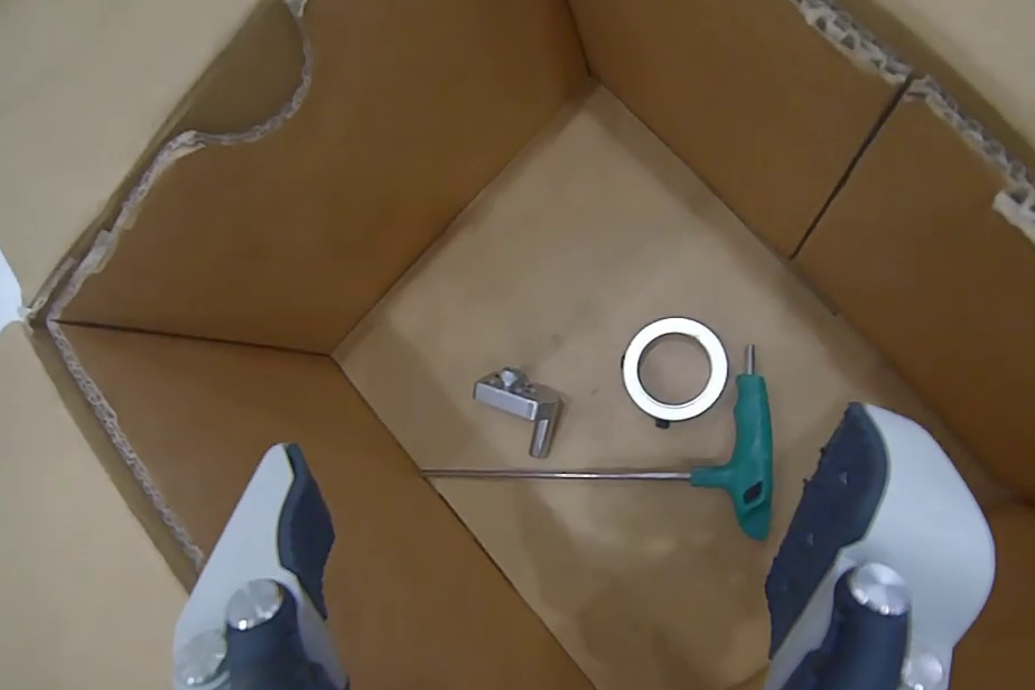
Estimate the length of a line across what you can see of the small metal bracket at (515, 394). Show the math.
Actual size ≈ 4.6 cm
Edges: (493, 372), (554, 433)
Apparent size = √((554 - 493)² + (433 - 372)²) = 86 px
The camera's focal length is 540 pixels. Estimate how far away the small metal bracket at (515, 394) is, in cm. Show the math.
Depth = focal length · actual size / apparent size = 540 · 4.6 / 86 = 28.9 cm
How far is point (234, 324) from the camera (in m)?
0.243
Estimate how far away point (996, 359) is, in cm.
15.5
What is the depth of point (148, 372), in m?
0.198
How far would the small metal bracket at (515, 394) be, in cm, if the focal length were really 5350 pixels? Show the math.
Depth = focal length · actual size / apparent size = 5350 · 4.6 / 86 = 286.2 cm
